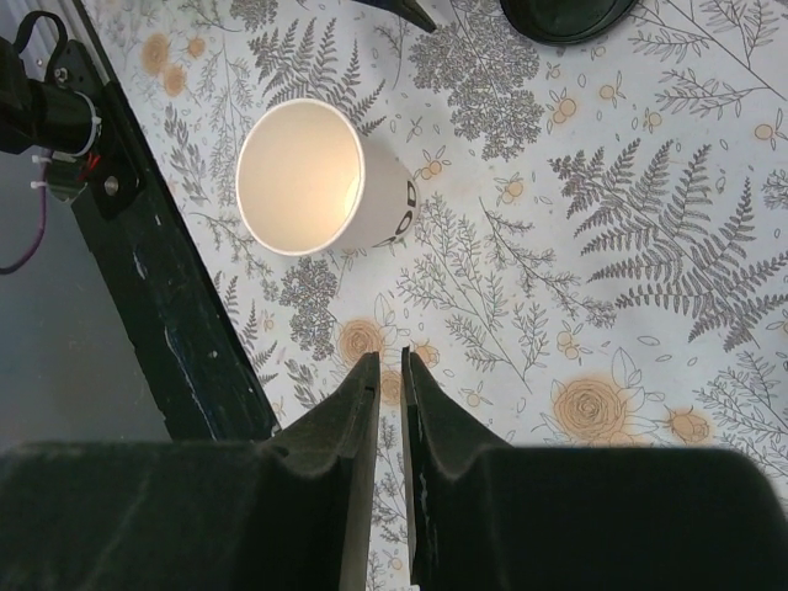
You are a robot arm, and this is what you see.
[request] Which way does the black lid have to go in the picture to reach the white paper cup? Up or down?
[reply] down
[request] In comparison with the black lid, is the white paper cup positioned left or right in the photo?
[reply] left
